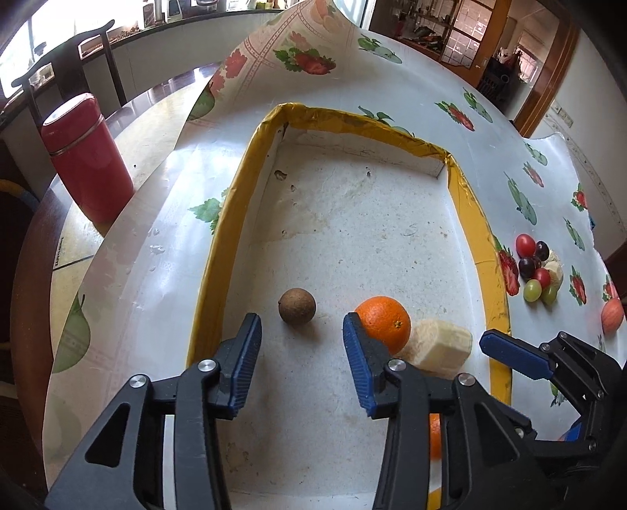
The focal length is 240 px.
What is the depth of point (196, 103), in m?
0.195
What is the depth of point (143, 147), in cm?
24.3
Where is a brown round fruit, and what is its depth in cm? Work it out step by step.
Position in the image: (297, 305)
Opposite edges: (278, 306), (316, 306)
Apparent span = 316 - 278 = 38 px
Real span ~ 2.0 cm
Distance from the camera = focal length * real span / apparent span = 240 * 2.0 / 38 = 12.6 cm
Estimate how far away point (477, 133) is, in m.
0.273
